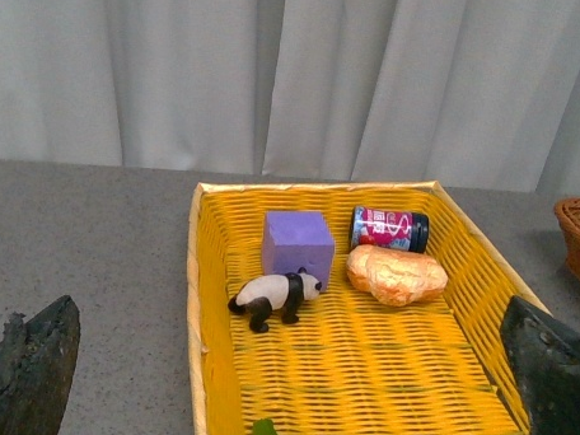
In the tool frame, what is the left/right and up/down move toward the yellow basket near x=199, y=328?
You'd move 39 mm to the left and 192 mm down.

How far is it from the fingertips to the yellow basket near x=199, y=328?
Distance is 286 mm.

